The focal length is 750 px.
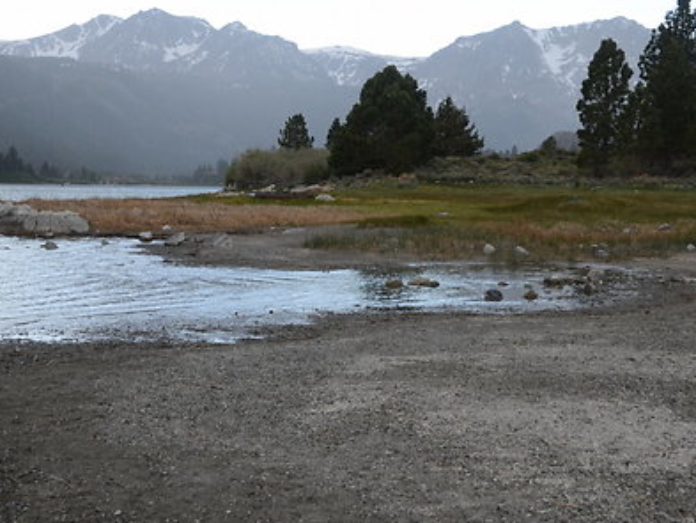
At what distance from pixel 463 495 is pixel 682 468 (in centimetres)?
278

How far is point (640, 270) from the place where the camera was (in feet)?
102

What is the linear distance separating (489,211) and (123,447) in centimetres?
5148

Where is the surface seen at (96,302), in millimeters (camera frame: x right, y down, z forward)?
(-7766, 1266, 23508)

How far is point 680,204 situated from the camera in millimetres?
57170

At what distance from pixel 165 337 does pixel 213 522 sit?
11.1 meters

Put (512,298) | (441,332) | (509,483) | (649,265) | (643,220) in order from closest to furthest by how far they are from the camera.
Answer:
(509,483), (441,332), (512,298), (649,265), (643,220)

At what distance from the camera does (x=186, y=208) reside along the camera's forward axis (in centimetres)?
6780

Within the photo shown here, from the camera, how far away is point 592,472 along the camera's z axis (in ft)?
28.2

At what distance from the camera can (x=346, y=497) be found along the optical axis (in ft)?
26.3

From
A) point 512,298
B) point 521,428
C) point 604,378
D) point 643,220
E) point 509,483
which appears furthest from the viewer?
point 643,220

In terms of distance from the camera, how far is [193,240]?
4603cm

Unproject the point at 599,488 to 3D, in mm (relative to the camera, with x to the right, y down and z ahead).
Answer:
(2748, 2477, 8128)

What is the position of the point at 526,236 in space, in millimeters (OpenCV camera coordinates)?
(10217, -1409, 42858)

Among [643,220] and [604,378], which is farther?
[643,220]

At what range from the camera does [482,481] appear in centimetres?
836

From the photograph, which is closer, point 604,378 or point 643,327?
point 604,378

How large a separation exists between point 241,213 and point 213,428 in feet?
170

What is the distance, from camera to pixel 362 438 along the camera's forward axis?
9914 mm

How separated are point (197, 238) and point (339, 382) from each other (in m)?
35.2

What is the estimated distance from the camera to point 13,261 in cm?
3389

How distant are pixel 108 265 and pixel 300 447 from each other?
25948 millimetres
